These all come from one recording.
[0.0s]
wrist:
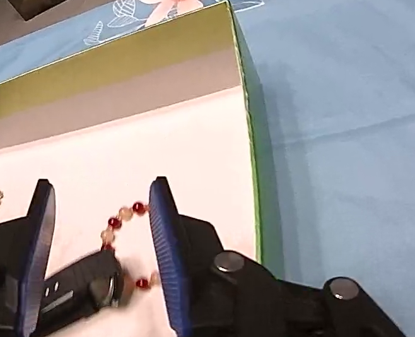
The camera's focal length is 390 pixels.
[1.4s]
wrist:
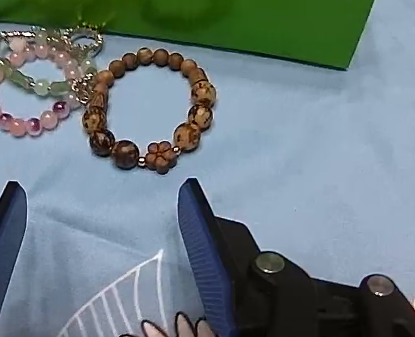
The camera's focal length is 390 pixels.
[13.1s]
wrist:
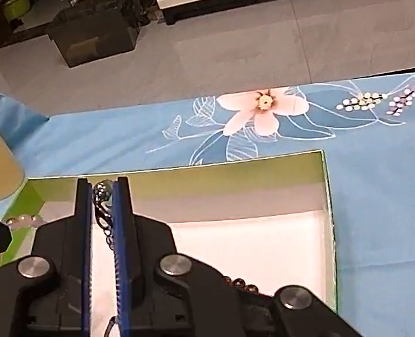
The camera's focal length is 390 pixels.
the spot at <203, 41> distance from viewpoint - 63.1 inches
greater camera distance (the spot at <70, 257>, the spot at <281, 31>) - the spot at <281, 31>
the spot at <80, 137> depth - 20.1 inches
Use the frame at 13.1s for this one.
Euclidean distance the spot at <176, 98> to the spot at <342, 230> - 43.8 inches
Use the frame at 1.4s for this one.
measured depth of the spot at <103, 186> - 6.1 inches
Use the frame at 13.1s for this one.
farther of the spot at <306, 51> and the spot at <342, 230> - the spot at <306, 51>
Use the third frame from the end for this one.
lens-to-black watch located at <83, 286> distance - 7.7 inches
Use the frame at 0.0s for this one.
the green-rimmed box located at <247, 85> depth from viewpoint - 7.4 inches
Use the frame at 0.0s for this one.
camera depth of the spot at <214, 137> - 10.4 inches
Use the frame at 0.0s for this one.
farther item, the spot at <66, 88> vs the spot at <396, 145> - the spot at <66, 88>
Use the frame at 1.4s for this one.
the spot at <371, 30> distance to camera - 8.4 inches
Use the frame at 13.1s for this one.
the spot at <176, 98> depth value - 53.7 inches
